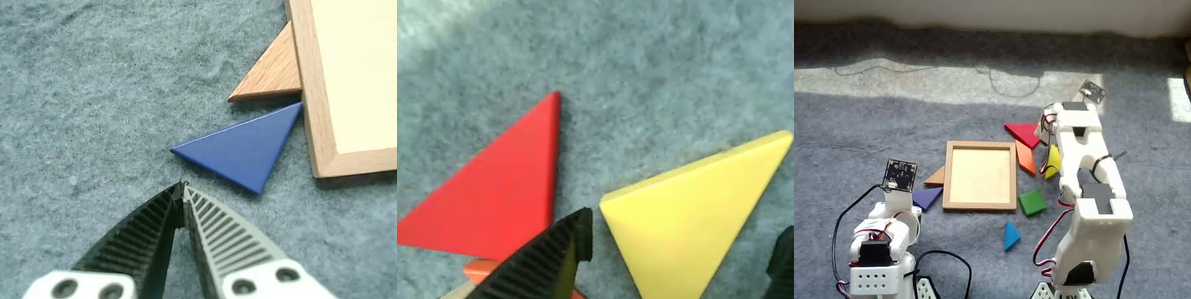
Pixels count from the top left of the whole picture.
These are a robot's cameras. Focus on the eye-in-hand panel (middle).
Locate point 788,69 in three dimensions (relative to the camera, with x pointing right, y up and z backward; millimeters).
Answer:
(62, 26, -102)

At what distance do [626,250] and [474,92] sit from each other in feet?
0.264

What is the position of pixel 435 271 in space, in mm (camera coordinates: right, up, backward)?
(-73, -56, -153)

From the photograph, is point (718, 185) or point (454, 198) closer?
point (718, 185)

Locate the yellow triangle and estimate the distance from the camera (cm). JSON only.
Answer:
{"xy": [700, 199], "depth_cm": 10.4}

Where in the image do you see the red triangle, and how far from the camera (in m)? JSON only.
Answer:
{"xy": [494, 196], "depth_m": 0.127}

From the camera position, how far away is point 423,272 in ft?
0.506

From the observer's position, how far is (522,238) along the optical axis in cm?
12.9

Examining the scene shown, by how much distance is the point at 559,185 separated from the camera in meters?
0.128

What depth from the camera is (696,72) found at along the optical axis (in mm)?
107

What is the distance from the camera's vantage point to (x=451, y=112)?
129mm

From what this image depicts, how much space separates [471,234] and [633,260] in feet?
0.214

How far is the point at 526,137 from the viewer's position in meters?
0.118

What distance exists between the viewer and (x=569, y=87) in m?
0.117

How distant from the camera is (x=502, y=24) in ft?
0.381

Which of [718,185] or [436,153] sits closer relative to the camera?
[718,185]

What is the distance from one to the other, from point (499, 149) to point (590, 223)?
1.68 inches

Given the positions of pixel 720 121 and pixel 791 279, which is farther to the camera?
pixel 720 121
